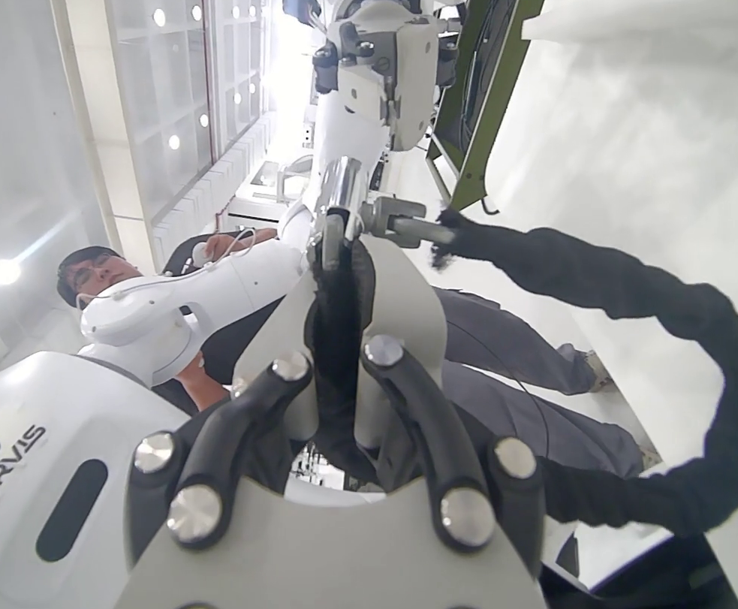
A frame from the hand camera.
What's the distance to the spot at (401, 56) from the camera position? Roughly is fine.
7 inches
What's the distance to the lock located at (340, 193) from the camera position? Roughly is fine.
5 inches
What's the distance to the spot at (231, 526) from the camera position? Roughly is fine.
2 inches
What's the distance to the spot at (216, 274) from the camera position? Roughly is fine.
19 inches
What's the distance to the spot at (125, 134) from the camera position? Roughly is fine.
161 inches
What's the distance to the spot at (294, 125) from the camera position? Roughly is fine.
254 inches
The spot at (181, 223) is less than 170 inches from camera, true? Answer yes or no.
no
Is the spot at (487, 491) at less than 5 inches from the camera? Answer yes or no.
yes
